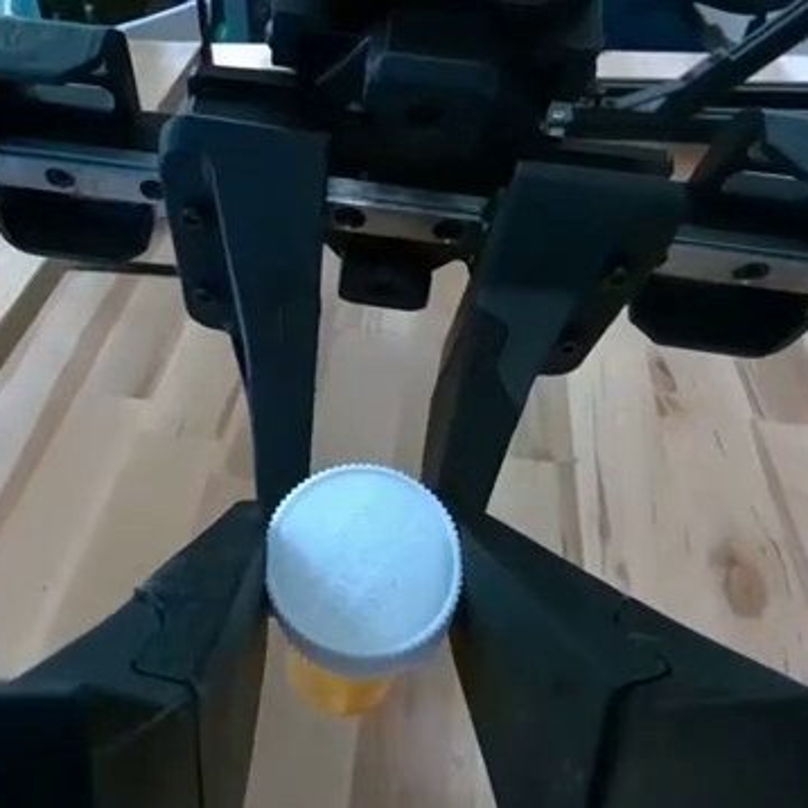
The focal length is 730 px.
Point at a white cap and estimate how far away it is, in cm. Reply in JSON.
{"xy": [364, 542], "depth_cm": 9.2}
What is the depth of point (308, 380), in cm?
12.4
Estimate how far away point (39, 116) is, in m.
0.152
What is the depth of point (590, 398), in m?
0.384
